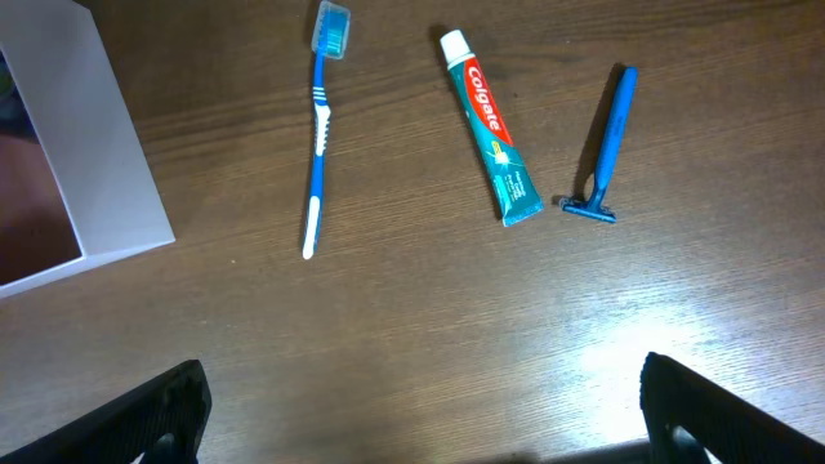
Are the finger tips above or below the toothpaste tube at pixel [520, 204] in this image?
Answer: below
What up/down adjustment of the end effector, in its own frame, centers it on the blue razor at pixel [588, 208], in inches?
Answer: 1.7 down
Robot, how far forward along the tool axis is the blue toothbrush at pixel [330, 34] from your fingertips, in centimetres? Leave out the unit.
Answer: 26.8
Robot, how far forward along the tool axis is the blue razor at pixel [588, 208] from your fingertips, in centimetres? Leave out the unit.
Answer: 22.2
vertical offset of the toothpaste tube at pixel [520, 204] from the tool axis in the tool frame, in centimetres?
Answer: 4.2 down
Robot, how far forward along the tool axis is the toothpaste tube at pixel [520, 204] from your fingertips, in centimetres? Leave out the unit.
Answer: 22.4
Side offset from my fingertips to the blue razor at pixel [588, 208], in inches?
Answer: 5.3 right
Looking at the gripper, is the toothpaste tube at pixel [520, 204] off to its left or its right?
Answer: right
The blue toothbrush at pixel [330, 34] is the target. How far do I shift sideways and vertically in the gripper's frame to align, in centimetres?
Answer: 6.0 left; 7.6 up
